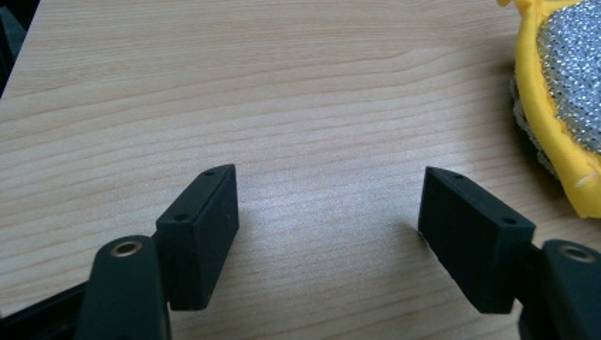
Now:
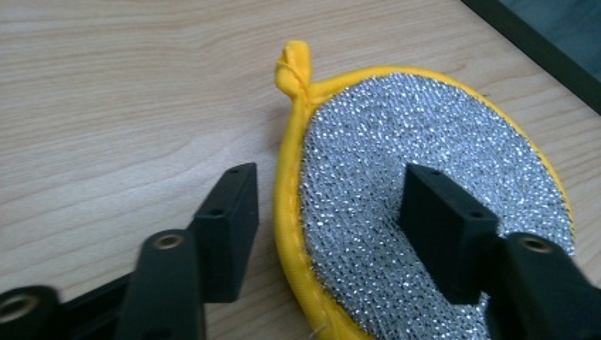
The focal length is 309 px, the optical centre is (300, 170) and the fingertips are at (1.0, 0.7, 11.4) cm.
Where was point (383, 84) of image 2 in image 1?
out of view
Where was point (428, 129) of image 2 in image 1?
out of view
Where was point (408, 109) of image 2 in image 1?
out of view
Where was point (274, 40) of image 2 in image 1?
out of view
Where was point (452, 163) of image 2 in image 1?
out of view
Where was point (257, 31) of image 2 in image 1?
out of view
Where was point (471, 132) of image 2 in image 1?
out of view
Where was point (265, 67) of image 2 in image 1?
[465, 11]
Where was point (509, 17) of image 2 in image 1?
out of view
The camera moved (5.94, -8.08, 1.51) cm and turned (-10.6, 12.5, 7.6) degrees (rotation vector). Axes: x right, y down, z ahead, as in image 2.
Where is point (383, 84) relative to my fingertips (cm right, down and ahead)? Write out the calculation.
Same point in image 1: out of view, so can't triangulate
Depth by eye ≈ 12.6 cm
Right of the camera = (x − centre x) × depth / focal length = (383 − 300) × 12.6 / 309 = 3.4 cm
Down from the camera = (y − centre y) × depth / focal length = (84 − 170) × 12.6 / 309 = -3.5 cm
Offset = (right, down, depth) − fingertips = (3.4, -3.5, 12.6) − (1.0, 0.7, 11.4) = (2.4, -4.2, 1.2) cm
If I closed now, would that point be between the fingertips? no
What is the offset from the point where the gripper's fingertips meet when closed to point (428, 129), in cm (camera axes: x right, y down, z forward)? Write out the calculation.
Same point in image 1: out of view, so can't triangulate
Depth by eye ≈ 12.3 cm
Right of the camera = (x − centre x) × depth / focal length = (428 − 300) × 12.3 / 309 = 5.1 cm
Down from the camera = (y − centre y) × depth / focal length = (129 − 170) × 12.3 / 309 = -1.6 cm
Offset = (right, down, depth) − fingertips = (5.1, -1.6, 12.3) − (1.0, 0.7, 11.4) = (4.1, -2.3, 0.9) cm
If I closed now, would that point be between the fingertips? no
